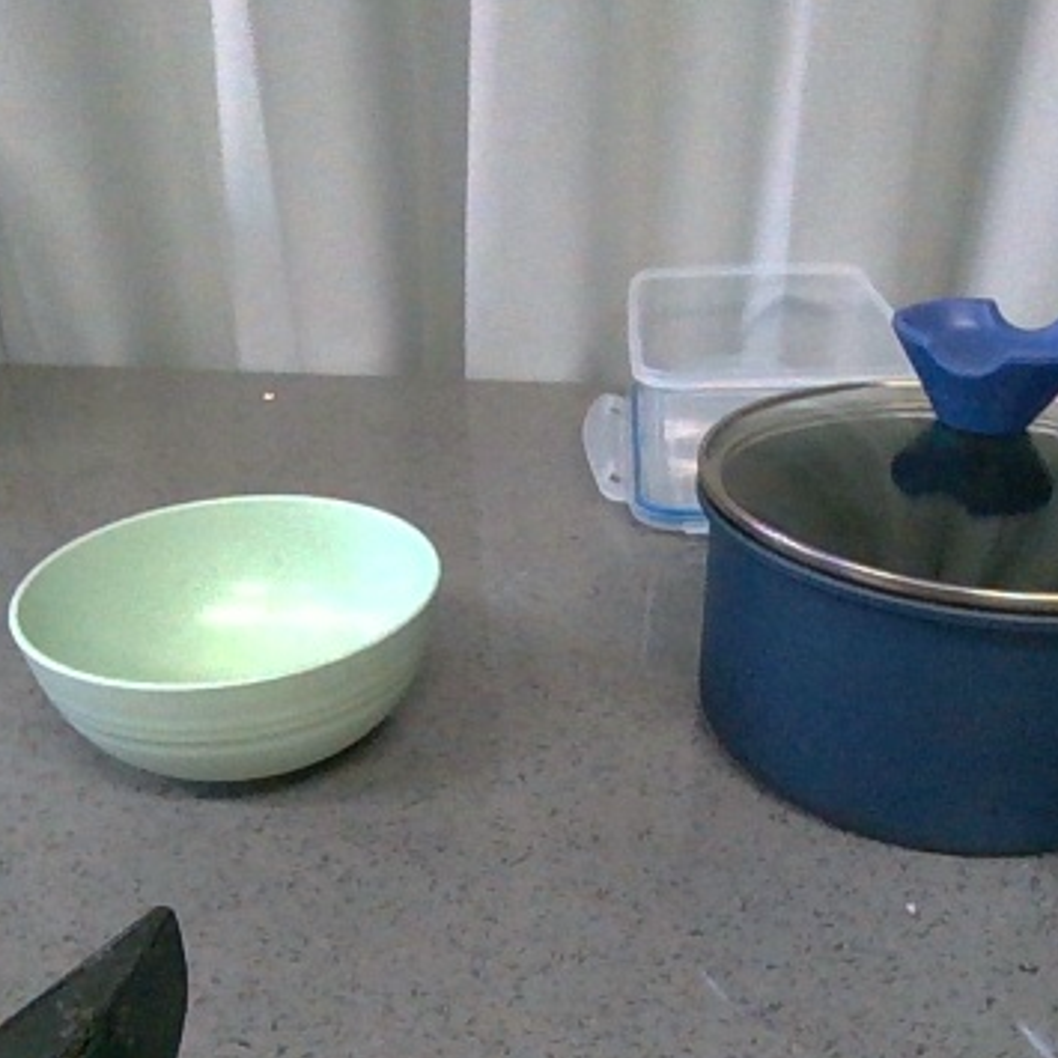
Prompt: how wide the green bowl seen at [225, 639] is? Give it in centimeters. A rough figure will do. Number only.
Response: 13

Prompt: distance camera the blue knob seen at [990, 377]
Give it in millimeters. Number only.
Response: 335

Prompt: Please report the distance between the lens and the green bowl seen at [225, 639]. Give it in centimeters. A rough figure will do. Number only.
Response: 44

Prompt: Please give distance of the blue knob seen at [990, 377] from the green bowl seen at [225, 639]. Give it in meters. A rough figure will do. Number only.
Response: 0.28

